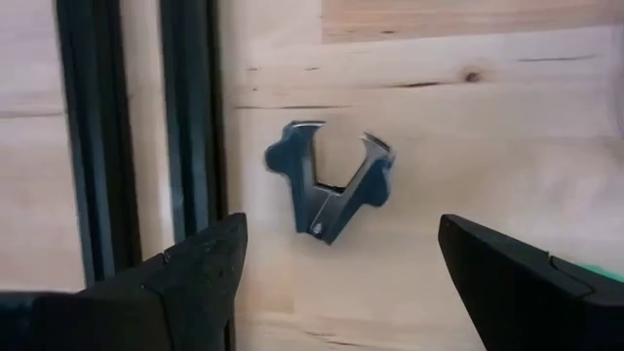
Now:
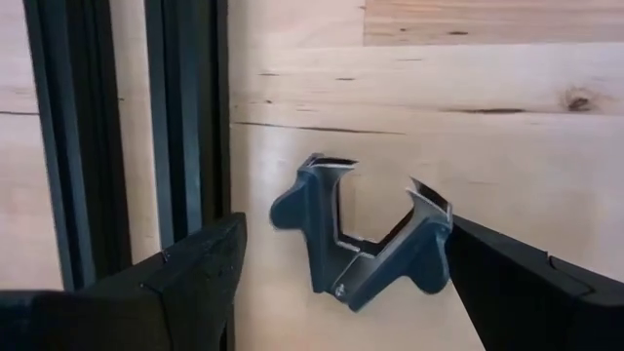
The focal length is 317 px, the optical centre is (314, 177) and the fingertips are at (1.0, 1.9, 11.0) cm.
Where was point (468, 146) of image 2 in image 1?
[402, 111]
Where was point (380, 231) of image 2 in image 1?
[345, 179]
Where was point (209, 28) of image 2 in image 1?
[207, 37]
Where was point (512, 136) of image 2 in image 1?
[431, 102]
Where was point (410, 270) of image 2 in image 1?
[368, 198]
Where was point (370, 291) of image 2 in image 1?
[341, 223]
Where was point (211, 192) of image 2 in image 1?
[212, 164]
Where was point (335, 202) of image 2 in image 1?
[311, 155]
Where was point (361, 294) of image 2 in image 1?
[334, 229]
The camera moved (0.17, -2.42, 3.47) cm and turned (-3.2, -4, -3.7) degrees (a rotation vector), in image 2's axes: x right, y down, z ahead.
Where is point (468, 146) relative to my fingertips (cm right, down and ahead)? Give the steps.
Match in image 1: (402, 111)
Lens distortion: small
Without the rotation = (402, 111) rotated by (3.2, 4, 3.7) degrees = (433, 97)
Parallax in y = 97 - 146 = -49 px
Pixels from centre = 97 - 177 = -80 px
Depth = (focal length * move down - pixels from centre * move ahead) / parallax = (317 * (-2.42) - (-80) * 3.47) / (-49) = (-767.14 - (-277.6)) / (-49) = -489.54 / (-49) = 10.0 cm
Right of the camera = (x - centre x) * depth / focal length = (468 - 314) * 10.0 / 317 = 4.9 cm
Down from the camera = (y - centre y) * depth / focal length = (146 - 177) * 10.0 / 317 = -1.0 cm
Offset = (right, down, depth) - fingertips = (4.9, -1.0, 10.0) - (1.0, 1.9, 11.0) = (3.9, -2.9, -1.0) cm
Would closing now pinch that exact spot? no
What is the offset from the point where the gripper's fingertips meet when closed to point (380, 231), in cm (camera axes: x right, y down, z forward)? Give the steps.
Match in image 1: (345, 179)
Lens distortion: small
Without the rotation = (345, 179) rotated by (3.2, 4, 3.7) degrees = (368, 164)
Parallax in y = 164 - 231 = -67 px
Pixels from centre = 164 - 177 = -13 px
Depth = (focal length * move down - pixels from centre * move ahead) / parallax = (317 * (-2.42) - (-13) * 3.47) / (-67) = (-767.14 - (-45.11)) / (-67) = -722.03 / (-67) = 10.8 cm
Right of the camera = (x - centre x) * depth / focal length = (380 - 314) * 10.8 / 317 = 2.2 cm
Down from the camera = (y - centre y) * depth / focal length = (231 - 177) * 10.8 / 317 = 1.8 cm
Offset = (right, down, depth) - fingertips = (2.2, 1.8, 10.8) - (1.0, 1.9, 11.0) = (1.2, -0.1, -0.2) cm
Would closing now pinch that exact spot? yes
